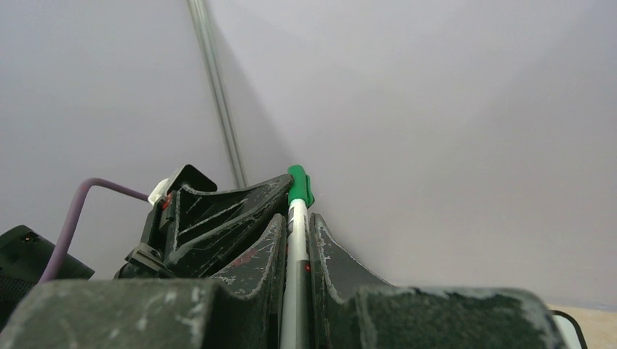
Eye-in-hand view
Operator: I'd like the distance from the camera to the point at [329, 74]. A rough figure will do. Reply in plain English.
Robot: The distance between the lens and the point at [329, 74] is 31 inches.
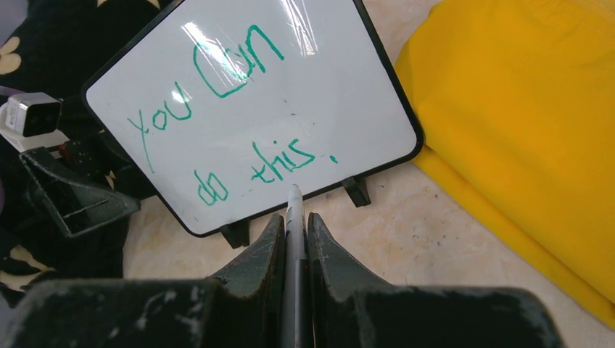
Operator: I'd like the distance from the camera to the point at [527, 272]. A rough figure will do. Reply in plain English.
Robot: The distance between the lens and the point at [527, 272] is 9 inches.
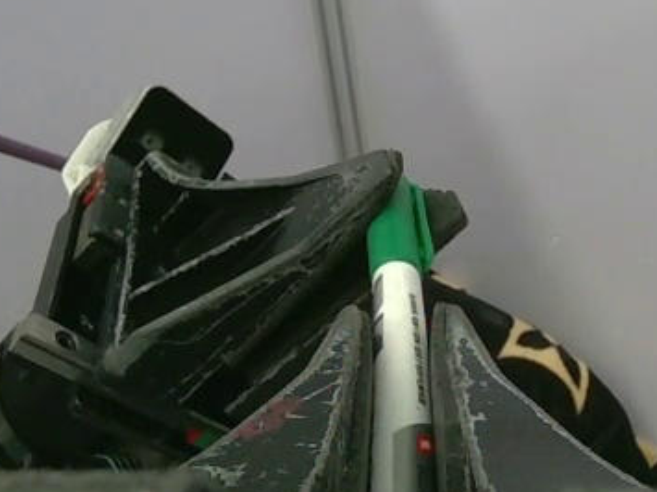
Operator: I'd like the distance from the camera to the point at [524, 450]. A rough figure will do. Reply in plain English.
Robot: The distance between the lens and the point at [524, 450] is 3 inches.
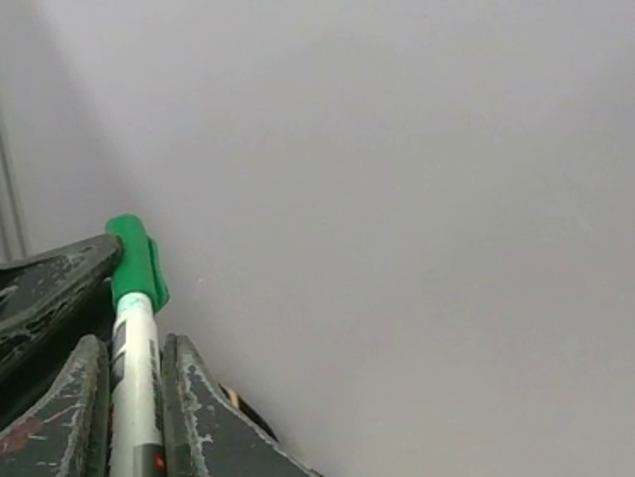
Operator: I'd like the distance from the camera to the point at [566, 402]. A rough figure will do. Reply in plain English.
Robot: The distance between the lens and the point at [566, 402] is 30 inches.
